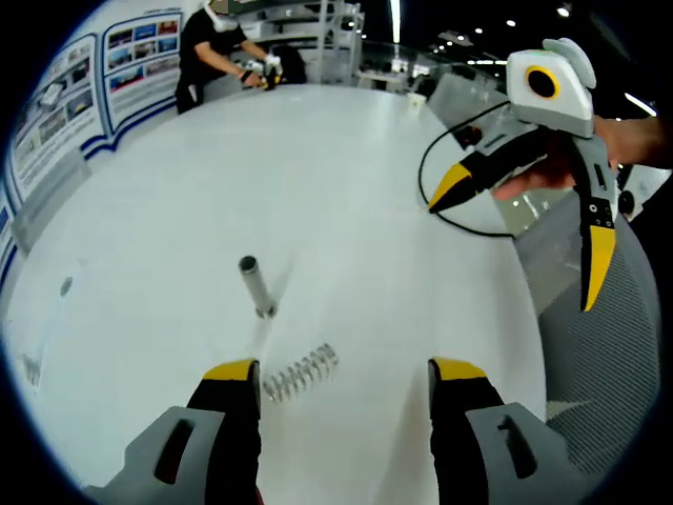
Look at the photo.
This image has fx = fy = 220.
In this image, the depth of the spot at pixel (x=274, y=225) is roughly 22.1 cm.
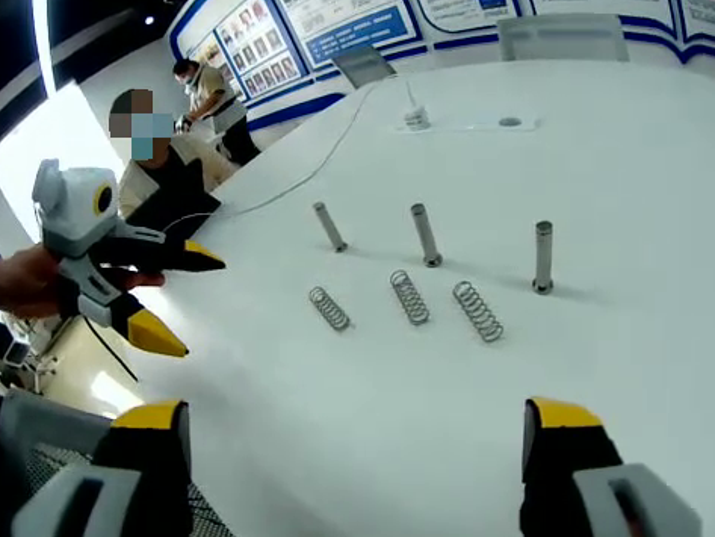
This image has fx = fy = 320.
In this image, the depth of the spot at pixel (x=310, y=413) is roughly 21.0 cm.
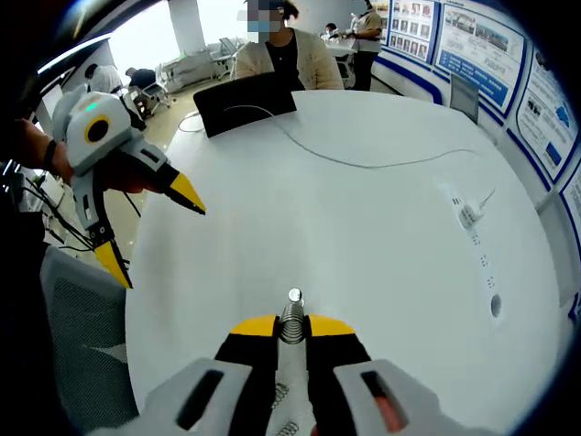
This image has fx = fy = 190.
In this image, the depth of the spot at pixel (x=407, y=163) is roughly 31.9 cm.
